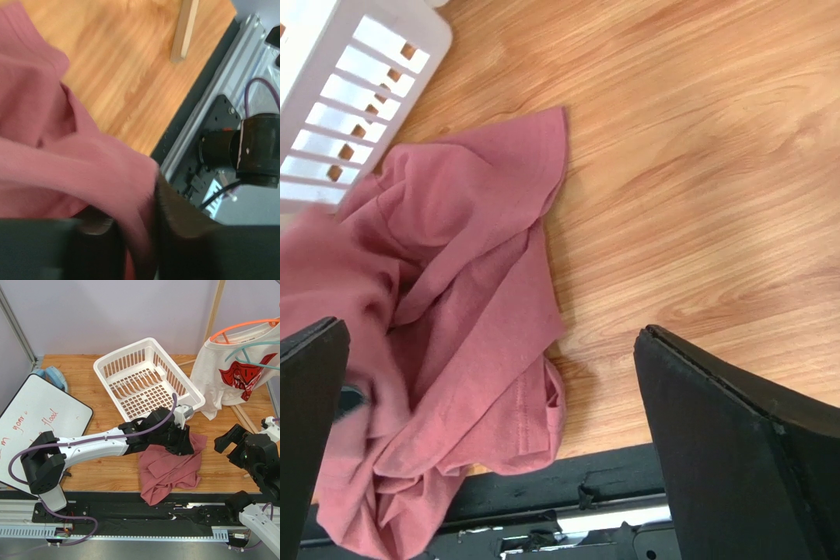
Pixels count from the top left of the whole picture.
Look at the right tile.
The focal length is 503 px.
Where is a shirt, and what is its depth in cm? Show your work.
Pixel: (465, 280)
Edge pixels: (349, 193), (540, 468)
Size in pixels = sqrt((540 - 349)^2 + (468 - 193)^2) = 335 px
Real size: about 24.8 cm
Depth = focal length * real size / size in pixels = 503 * 24.8 / 335 = 37.2 cm
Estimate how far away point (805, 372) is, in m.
0.28
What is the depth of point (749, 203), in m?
0.29
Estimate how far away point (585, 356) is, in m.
0.34
